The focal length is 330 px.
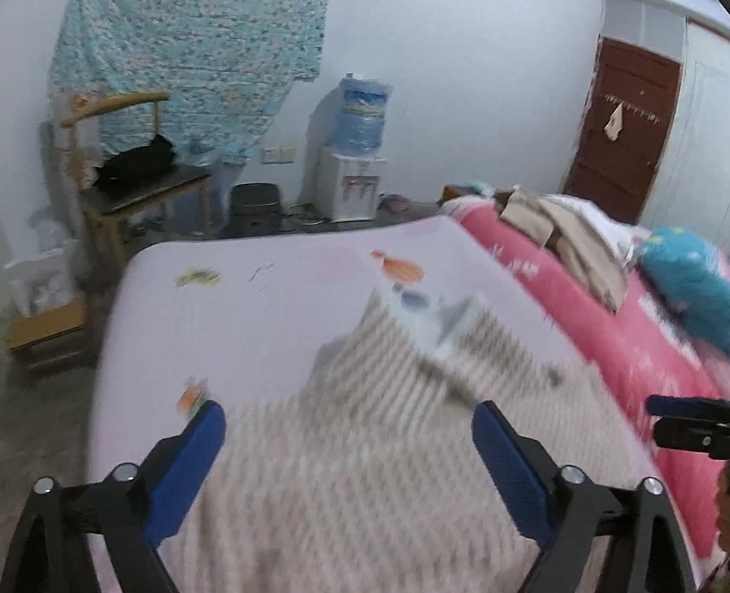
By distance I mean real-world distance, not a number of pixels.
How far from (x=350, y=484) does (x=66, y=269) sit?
4.295 feet

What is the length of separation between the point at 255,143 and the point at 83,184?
0.858 meters

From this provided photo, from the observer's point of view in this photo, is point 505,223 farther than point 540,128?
No

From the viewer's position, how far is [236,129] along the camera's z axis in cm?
136.2

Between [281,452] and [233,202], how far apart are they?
4.383ft

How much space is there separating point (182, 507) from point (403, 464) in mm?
183

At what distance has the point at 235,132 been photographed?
1.370m

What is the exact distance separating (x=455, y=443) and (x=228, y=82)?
164.2 cm

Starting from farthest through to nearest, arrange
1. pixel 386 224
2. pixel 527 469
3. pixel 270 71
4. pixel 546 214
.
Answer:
1. pixel 386 224
2. pixel 270 71
3. pixel 546 214
4. pixel 527 469

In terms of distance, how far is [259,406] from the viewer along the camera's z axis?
0.846 feet

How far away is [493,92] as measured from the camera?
1.687 metres

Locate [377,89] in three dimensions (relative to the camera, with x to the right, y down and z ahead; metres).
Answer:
(0.073, -0.981, 1.324)

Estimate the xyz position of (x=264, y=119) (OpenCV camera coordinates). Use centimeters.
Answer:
(-47.5, -88.3, 139.5)

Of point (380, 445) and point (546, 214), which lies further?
point (546, 214)

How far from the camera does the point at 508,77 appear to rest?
5.418ft

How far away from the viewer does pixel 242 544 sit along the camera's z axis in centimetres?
14.6

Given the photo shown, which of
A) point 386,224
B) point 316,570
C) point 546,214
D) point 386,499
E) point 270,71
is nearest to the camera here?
point 316,570

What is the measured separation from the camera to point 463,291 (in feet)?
1.556

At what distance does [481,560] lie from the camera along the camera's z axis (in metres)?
0.164

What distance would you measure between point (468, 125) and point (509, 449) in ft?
6.935

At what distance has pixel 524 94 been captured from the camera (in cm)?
177.8

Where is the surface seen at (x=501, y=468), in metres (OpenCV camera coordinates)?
(0.044, 0.053, 0.086)

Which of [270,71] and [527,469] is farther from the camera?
[270,71]
